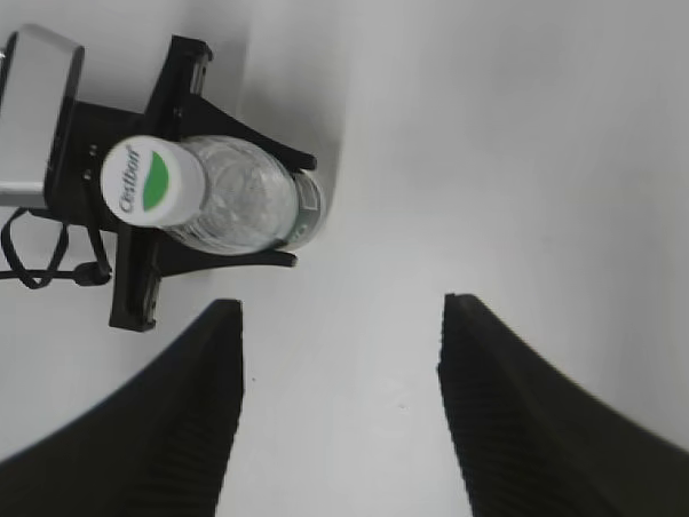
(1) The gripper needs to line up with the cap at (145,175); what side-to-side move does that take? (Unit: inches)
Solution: left by 2.6 in
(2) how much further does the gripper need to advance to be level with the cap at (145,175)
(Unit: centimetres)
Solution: 8.4 cm
